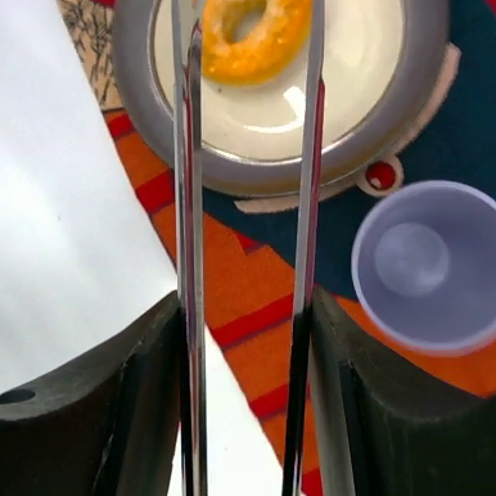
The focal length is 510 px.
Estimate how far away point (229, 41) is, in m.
0.328
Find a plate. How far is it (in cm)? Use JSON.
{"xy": [387, 1], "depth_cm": 32.6}
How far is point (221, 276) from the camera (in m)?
0.357
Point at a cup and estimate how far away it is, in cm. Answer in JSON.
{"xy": [441, 269], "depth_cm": 32.8}
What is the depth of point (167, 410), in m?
0.109
